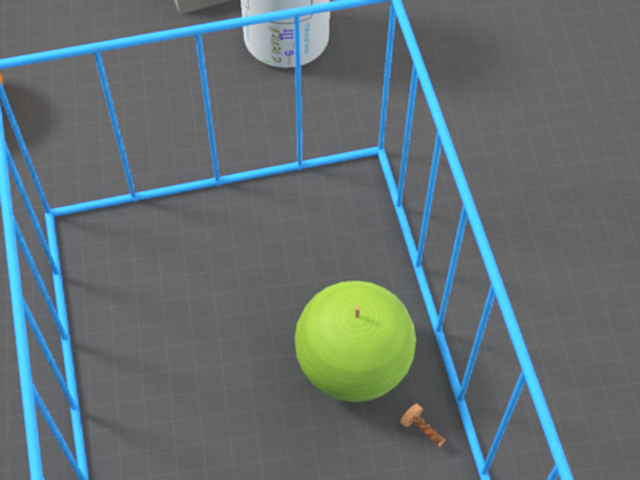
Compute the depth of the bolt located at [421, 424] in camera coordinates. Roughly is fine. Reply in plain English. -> The image puts the bolt located at [421, 424] at a depth of 64 centimeters.
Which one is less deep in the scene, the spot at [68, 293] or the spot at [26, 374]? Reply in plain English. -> From the camera's viewpoint, the closer of the spot at [68, 293] and the spot at [26, 374] is the spot at [26, 374].
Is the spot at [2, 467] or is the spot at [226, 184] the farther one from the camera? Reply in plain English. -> Measured from the camera, the farther of the spot at [2, 467] and the spot at [226, 184] is the spot at [226, 184].
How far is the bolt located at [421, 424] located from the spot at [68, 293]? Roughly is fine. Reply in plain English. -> The real-world distance between the bolt located at [421, 424] and the spot at [68, 293] is approximately 23 centimeters.
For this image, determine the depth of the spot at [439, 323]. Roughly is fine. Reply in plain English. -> The camera depth at the spot at [439, 323] is 67 centimeters.
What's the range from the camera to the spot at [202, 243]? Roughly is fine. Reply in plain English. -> The depth of the spot at [202, 243] is 72 centimeters.
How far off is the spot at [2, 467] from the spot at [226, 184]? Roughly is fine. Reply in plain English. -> Measured in 3D, the distance from the spot at [226, 184] to the spot at [2, 467] is 23 centimeters.
